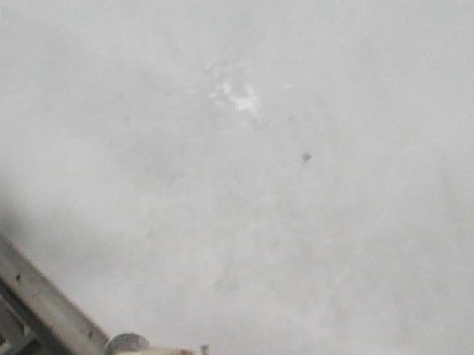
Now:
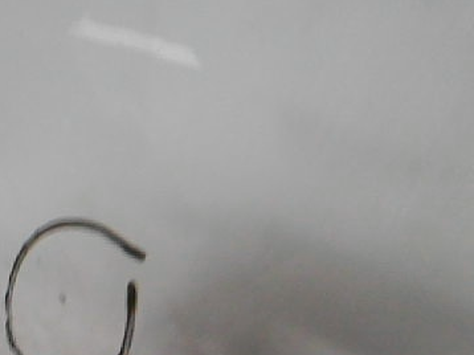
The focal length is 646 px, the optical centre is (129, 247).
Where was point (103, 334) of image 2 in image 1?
[344, 195]
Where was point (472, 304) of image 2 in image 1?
out of view
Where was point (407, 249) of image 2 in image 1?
out of view
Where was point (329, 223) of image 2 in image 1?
out of view
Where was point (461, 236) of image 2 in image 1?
out of view
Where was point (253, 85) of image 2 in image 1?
out of view
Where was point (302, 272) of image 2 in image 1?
out of view
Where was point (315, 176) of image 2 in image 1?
out of view
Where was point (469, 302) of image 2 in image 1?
out of view
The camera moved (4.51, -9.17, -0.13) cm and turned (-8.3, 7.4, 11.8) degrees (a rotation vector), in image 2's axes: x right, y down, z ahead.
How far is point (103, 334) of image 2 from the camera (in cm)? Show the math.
Match in image 1: (344, 195)
Lens distortion: small
With the camera's turn undone = (344, 195) rotated by (8.3, -7.4, -11.8) degrees = (235, 68)
Parallax in y = 68 - 334 = -266 px
Pixels from centre = 68 - 247 = -179 px
Depth = (focal length * move down - pixels from centre * move ahead) / parallax = (646 * (-9.17) - (-179) * (-0.13)) / (-266) = (-5923.82 - 23.27) / (-266) = -5947.09 / (-266) = 22.4 cm
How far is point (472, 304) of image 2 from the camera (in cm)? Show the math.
Match in image 1: out of view, so can't triangulate
Depth by eye ≈ 16.0 cm
